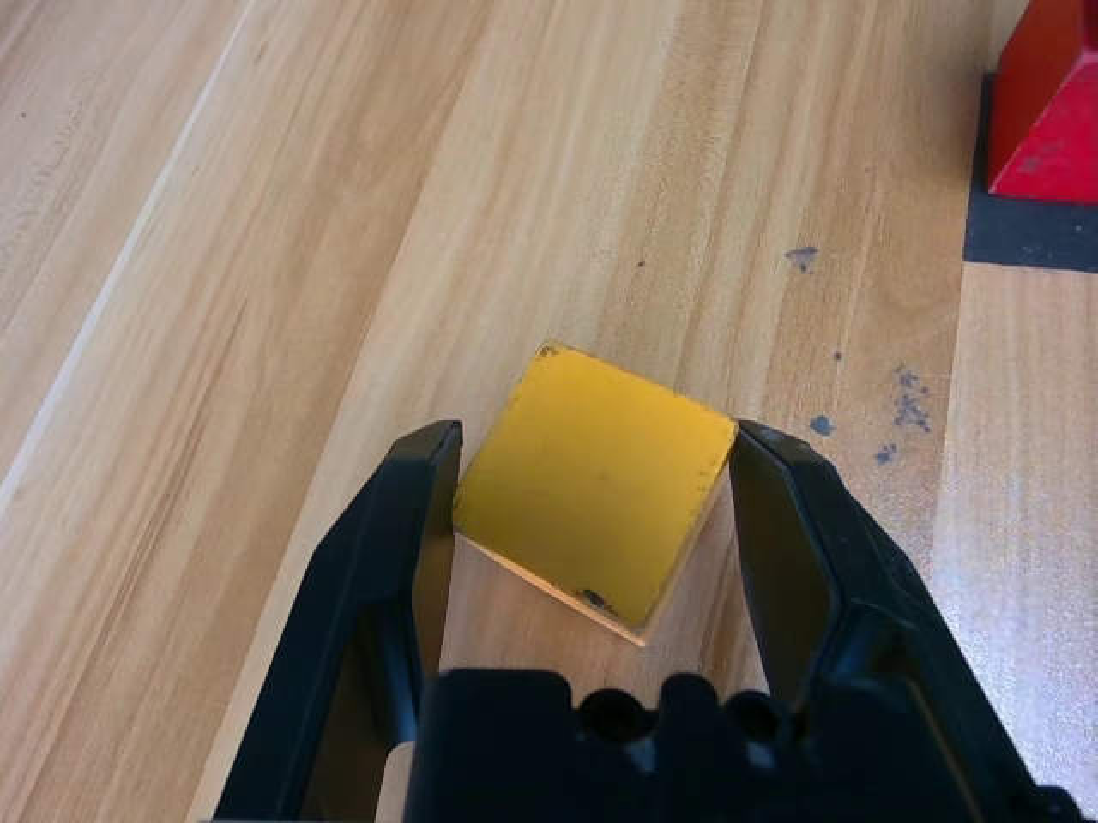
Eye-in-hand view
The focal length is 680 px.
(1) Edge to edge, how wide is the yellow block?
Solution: 41 millimetres
